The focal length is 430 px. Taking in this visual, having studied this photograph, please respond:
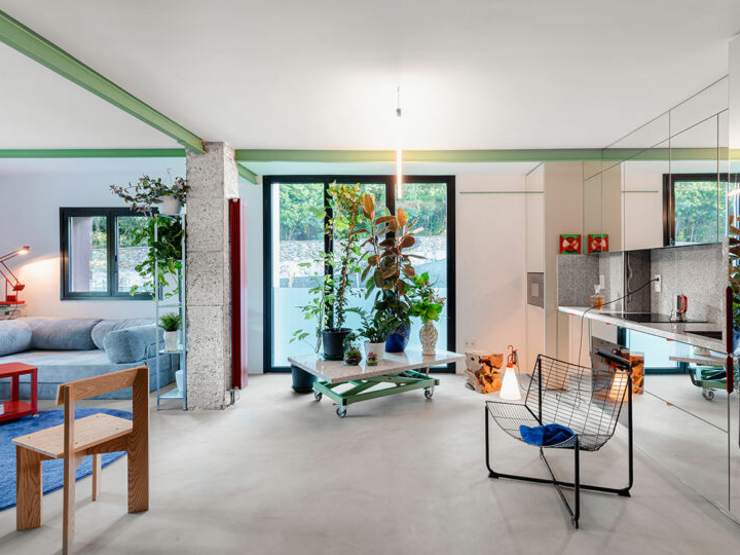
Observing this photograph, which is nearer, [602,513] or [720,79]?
[602,513]

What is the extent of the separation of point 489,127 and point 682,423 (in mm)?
2738

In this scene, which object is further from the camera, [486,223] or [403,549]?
[486,223]

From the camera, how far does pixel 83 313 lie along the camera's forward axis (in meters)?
5.70

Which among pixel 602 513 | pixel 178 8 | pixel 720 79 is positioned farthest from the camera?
pixel 720 79

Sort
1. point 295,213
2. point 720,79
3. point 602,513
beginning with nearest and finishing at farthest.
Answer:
1. point 602,513
2. point 720,79
3. point 295,213

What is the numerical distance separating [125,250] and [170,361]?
1790mm

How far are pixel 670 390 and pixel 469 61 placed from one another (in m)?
2.57

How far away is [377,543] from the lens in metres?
2.17

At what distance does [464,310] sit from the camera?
565 centimetres

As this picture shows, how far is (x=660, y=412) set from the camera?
3137 millimetres

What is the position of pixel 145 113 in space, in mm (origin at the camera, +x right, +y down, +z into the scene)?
(-1748, -1274, 3332)

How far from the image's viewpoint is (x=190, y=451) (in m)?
3.25

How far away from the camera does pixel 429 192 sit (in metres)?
5.74

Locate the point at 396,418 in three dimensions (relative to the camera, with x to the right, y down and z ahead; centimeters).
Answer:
(24, 131, 400)

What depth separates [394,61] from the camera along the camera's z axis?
265 centimetres

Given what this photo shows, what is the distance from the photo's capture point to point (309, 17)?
2172mm

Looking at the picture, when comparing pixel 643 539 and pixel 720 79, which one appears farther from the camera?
pixel 720 79

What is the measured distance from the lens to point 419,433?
3.65 metres

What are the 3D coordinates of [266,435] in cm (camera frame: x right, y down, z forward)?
(-86, 132, 360)

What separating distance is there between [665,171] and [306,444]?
11.5 ft

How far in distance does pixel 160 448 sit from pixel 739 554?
3.58 m

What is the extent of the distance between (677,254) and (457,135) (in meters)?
2.14
